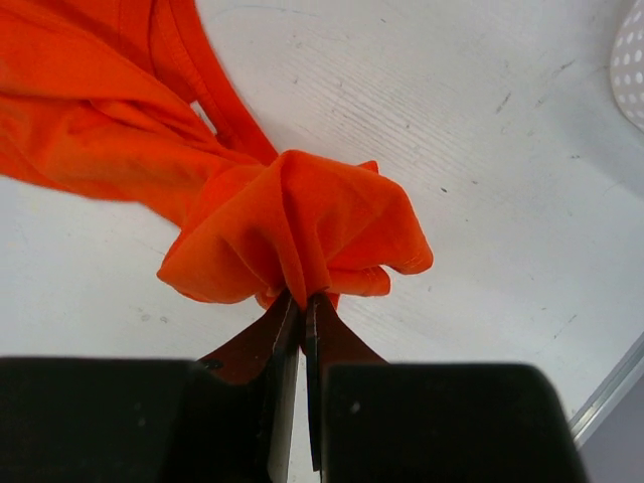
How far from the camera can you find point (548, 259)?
0.29 metres

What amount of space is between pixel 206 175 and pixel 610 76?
0.880 ft

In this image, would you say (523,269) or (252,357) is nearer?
(252,357)

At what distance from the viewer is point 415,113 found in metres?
0.27

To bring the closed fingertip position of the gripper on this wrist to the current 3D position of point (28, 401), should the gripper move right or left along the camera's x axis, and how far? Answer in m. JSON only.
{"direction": "left", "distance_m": 0.018}

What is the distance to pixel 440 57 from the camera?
259mm

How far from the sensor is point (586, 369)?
1.013 feet

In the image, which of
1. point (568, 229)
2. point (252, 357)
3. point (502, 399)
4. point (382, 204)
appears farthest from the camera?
point (568, 229)

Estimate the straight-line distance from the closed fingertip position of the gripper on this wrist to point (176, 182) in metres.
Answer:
0.14

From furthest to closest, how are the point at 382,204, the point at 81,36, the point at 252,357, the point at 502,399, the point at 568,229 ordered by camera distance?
the point at 568,229 → the point at 81,36 → the point at 382,204 → the point at 252,357 → the point at 502,399

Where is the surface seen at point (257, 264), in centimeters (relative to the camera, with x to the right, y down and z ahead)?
(-2.1, 0.6, 13.0)

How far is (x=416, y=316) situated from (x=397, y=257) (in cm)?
14.7

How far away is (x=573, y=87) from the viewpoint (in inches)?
10.24

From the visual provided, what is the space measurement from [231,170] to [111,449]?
0.732 ft

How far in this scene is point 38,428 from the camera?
0.101 feet

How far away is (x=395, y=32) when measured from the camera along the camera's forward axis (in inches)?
10.12

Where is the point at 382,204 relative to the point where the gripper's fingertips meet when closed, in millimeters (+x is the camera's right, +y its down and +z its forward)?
(29, -33, 1)

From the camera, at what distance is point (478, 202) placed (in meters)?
0.28

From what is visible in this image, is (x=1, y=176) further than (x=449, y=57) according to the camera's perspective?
Yes

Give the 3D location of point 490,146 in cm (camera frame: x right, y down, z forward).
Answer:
(11.7, -7.0, 27.2)

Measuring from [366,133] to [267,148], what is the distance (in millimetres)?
70

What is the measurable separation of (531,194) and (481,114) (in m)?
0.07

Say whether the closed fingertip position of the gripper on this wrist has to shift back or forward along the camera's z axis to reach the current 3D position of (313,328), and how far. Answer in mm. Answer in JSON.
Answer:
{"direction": "back", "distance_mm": 51}

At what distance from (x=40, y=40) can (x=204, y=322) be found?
21.7cm

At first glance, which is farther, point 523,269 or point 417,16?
point 523,269

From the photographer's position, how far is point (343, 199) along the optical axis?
5.55 inches

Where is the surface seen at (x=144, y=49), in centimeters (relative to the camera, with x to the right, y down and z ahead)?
(-11.6, -12.9, 25.4)
